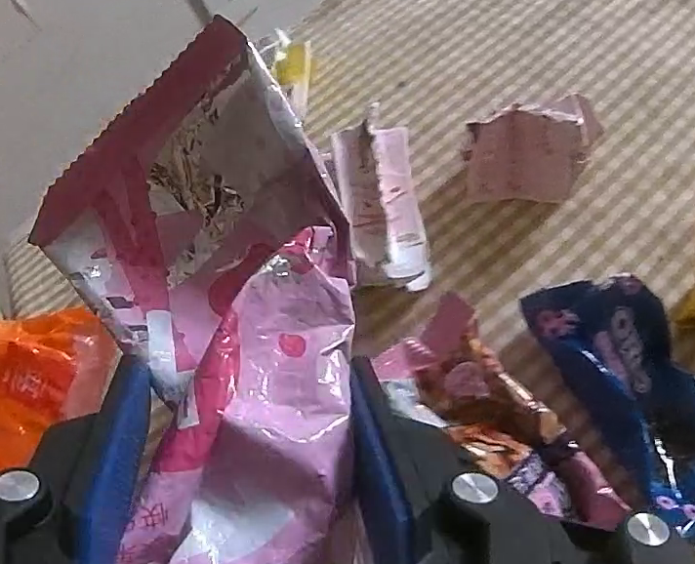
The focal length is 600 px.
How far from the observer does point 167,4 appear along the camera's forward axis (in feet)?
2.11

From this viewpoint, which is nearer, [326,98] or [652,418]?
[652,418]

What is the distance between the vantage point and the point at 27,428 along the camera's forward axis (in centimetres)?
18.3

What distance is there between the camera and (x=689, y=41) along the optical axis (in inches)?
12.15

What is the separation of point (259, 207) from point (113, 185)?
0.107 ft

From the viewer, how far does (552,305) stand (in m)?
0.23

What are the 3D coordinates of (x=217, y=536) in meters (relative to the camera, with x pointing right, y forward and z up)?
(-0.020, 0.090, -0.042)

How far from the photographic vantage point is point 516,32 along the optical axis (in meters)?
0.36

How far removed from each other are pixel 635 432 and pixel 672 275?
3.55 inches

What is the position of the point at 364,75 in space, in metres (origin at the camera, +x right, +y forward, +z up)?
(0.014, 0.383, 0.136)

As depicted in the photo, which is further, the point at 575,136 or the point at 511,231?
the point at 511,231

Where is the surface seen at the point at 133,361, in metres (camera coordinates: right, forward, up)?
(-0.041, 0.110, -0.016)

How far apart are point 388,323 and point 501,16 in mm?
227

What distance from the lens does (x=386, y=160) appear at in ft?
0.96

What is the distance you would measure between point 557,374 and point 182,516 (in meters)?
0.20

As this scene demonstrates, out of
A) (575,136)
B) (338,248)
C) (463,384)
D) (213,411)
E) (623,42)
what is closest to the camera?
(213,411)

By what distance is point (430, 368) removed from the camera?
243mm

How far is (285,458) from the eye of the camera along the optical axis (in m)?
0.10

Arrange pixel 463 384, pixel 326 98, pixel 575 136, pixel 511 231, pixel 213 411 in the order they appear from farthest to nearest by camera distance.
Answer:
1. pixel 326 98
2. pixel 511 231
3. pixel 575 136
4. pixel 463 384
5. pixel 213 411

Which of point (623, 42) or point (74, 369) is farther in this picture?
point (623, 42)

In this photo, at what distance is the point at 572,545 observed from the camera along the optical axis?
7.7cm

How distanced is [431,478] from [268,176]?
0.242 ft

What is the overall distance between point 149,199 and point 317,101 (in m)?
0.28
